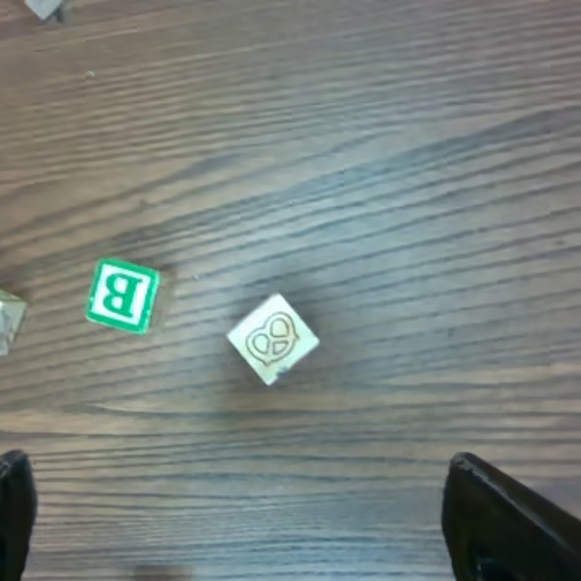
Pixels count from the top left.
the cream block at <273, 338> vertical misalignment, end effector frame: down: 1.7 inches
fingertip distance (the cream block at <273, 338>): 5.3 inches
